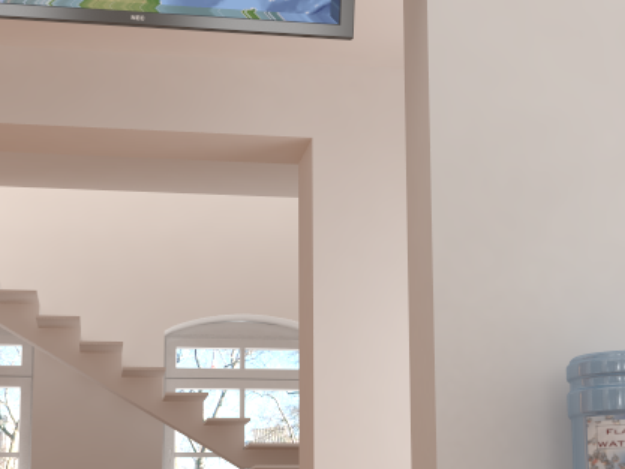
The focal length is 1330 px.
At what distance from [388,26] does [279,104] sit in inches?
30.0

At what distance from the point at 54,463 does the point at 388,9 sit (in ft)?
17.4

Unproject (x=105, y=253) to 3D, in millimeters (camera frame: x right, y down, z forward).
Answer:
(-1629, 158, 10569)

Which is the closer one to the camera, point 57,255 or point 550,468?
point 550,468

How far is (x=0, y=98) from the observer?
6.67 m

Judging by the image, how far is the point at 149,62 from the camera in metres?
6.83

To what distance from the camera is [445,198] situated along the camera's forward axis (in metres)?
4.31

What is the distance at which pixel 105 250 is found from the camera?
10.6 m

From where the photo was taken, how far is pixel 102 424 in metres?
10.3

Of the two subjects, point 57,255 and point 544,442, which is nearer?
point 544,442

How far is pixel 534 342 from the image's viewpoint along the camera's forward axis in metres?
4.25

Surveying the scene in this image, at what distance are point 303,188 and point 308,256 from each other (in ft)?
1.43

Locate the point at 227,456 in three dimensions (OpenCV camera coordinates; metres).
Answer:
(-0.62, 1.62, 9.69)

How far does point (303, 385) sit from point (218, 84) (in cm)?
161

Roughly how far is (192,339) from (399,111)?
14.4ft

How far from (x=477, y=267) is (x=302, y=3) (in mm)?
1015

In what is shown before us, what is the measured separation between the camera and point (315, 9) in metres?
4.30

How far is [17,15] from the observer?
4.16 metres

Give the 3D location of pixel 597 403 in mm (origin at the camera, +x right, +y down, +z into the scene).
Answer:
(835, 497, 3850)

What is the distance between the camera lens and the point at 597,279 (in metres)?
4.33
